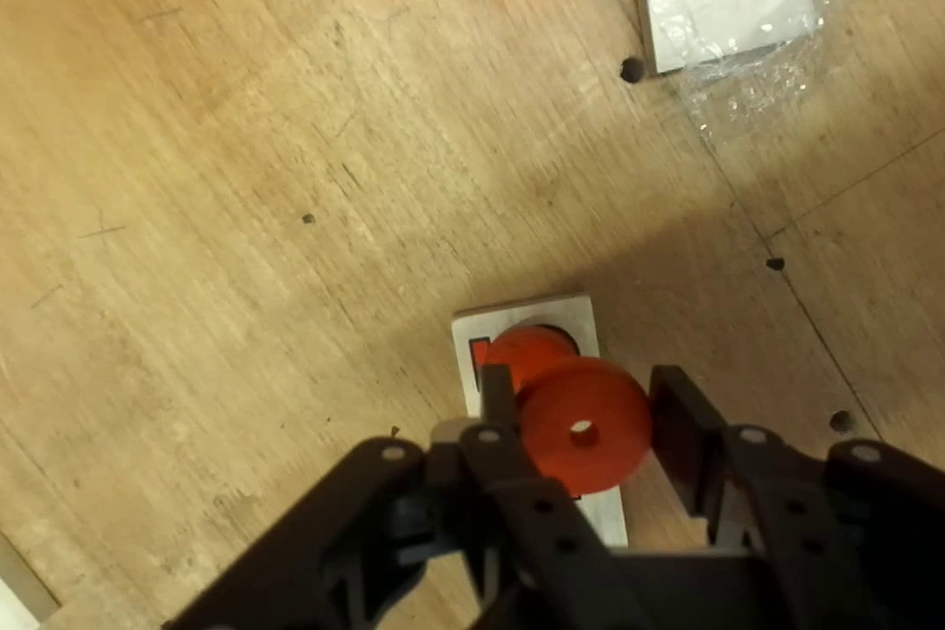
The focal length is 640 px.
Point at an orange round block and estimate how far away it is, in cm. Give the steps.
Pixel: (583, 399)
Endpoints: (551, 365), (621, 480)
Span in pixels = sqrt((621 - 551)**2 + (480 - 365)**2) = 135 px
True span ~ 3.5 cm
Distance = focal length * true span / span in pixels = 640 * 3.5 / 135 = 16.6 cm
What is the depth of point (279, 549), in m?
0.09
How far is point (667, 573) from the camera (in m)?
0.09
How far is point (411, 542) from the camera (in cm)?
11.7
